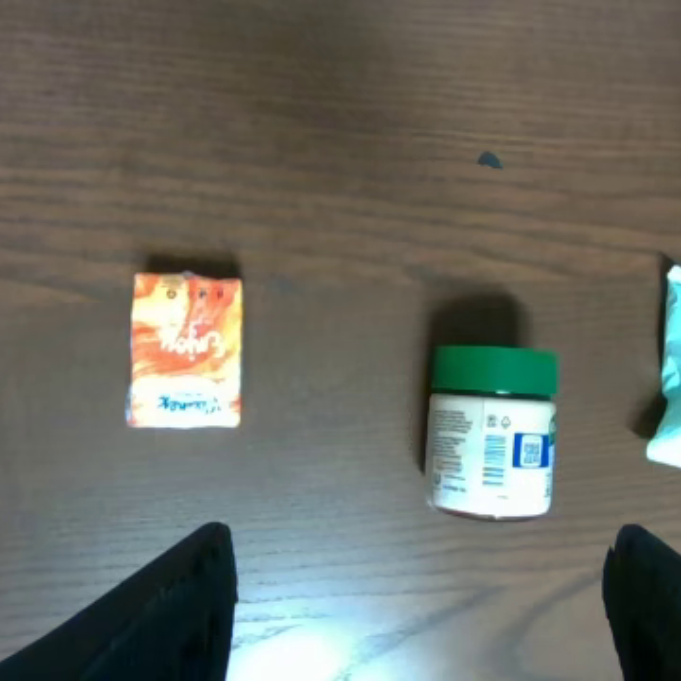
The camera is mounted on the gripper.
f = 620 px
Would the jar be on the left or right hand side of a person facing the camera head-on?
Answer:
left
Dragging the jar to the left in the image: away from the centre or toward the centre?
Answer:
toward the centre
